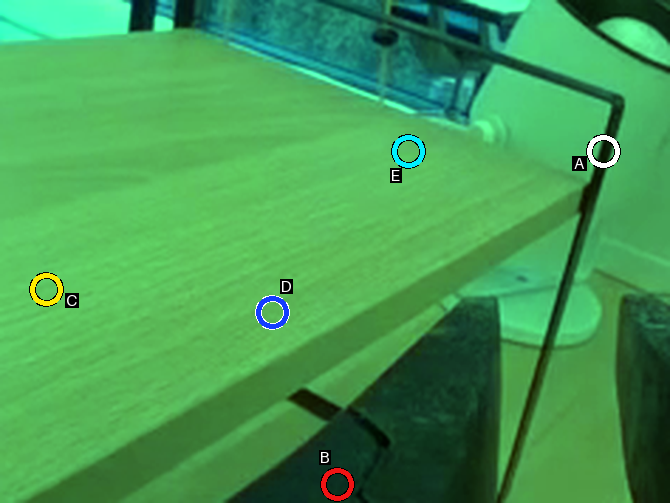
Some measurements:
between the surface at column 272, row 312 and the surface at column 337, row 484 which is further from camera surface at column 272, row 312
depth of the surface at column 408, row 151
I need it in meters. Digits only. 0.312
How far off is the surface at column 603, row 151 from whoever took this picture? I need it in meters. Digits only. 0.310
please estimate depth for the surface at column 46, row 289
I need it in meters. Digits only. 0.193
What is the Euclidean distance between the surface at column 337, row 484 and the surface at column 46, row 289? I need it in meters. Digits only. 0.141
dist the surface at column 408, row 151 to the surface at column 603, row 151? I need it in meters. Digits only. 0.068
